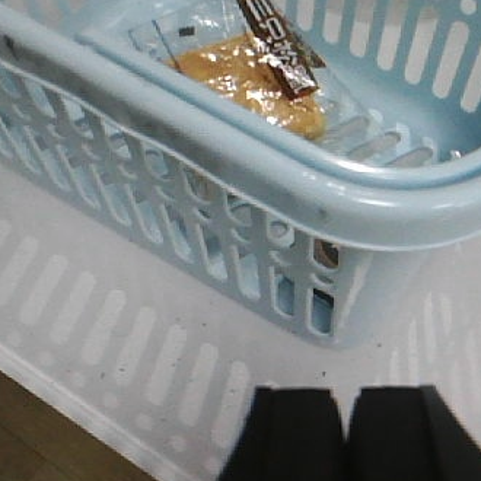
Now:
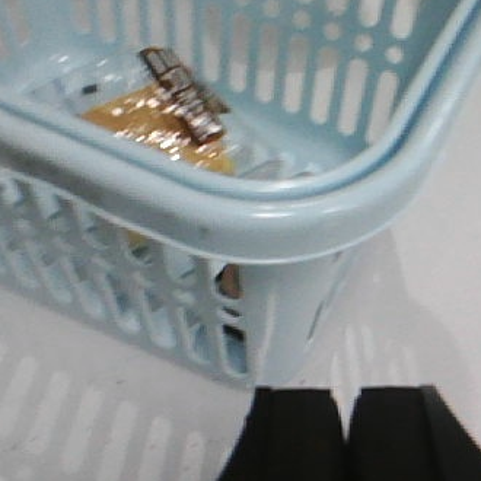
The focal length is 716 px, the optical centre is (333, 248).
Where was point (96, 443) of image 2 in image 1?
[175, 382]
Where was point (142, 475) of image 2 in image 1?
[215, 417]
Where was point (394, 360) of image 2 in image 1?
[466, 332]
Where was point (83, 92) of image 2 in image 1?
[180, 34]
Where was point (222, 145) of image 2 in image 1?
[314, 99]
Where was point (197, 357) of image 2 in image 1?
[281, 311]
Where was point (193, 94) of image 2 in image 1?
[288, 45]
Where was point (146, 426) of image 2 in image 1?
[222, 370]
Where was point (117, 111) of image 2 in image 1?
[213, 57]
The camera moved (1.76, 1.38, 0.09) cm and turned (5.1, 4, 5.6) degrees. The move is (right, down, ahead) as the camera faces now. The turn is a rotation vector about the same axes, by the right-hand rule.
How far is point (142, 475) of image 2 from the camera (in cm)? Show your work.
Same point in image 1: (215, 417)
Lens distortion: small
Without the rotation = (215, 417) rotated by (-5.1, -4, -5.6) degrees = (180, 502)
Parallax in x = 180 − 142 = 38 px
Pixels from centre = 180 − 333 = -153 px
Depth = (focal length × move right − pixels from centre × move ahead) ÷ parallax = (716 × 1.76 − (-153) × 0.09) ÷ 38 = (1260.16 − (-13.77)) ÷ 38 = 1273.93 ÷ 38 = 33.5 cm
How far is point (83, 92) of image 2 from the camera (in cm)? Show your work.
Same point in image 1: (180, 34)
Lens distortion: small
Without the rotation = (180, 34) rotated by (-5.1, -4, -5.6) degrees = (114, 117)
Parallax in x = 114 − 83 = 31 px
Pixels from centre = 114 − 333 = -219 px
Depth = (focal length × move right − pixels from centre × move ahead) ÷ parallax = (716 × 1.76 − (-219) × 0.09) ÷ 31 = (1260.16 − (-19.71)) ÷ 31 = 1279.87 ÷ 31 = 41.3 cm
